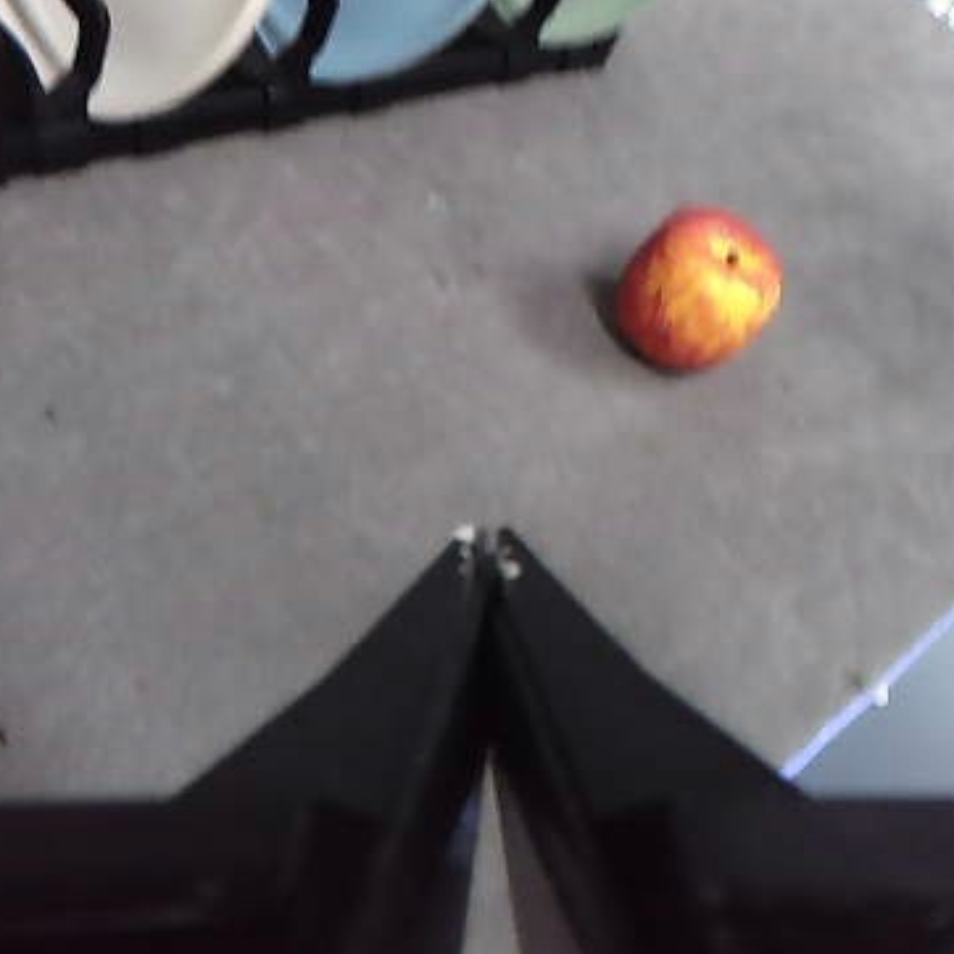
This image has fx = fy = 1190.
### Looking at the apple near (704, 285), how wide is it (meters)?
0.077 meters.

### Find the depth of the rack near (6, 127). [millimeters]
493 millimeters.

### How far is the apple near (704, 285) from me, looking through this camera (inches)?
20.8 inches.

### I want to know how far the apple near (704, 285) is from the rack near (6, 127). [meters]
0.302 meters.

